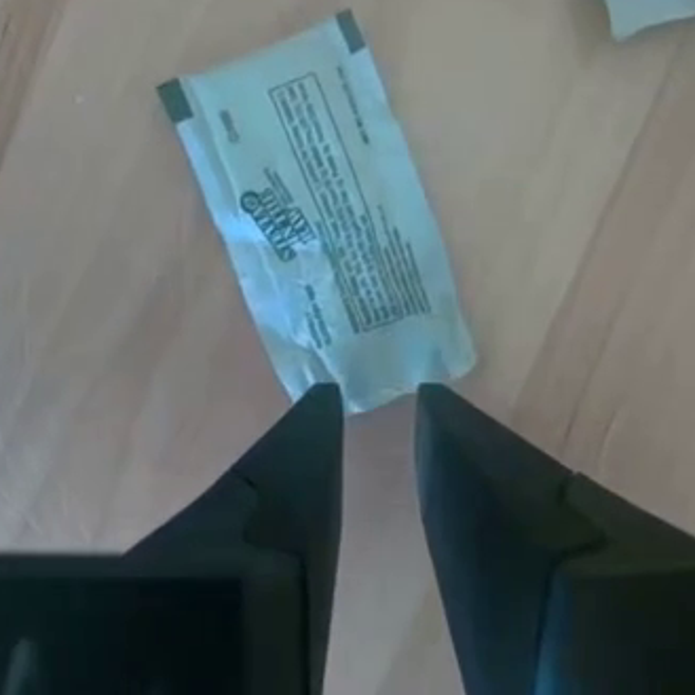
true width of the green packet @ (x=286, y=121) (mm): 33
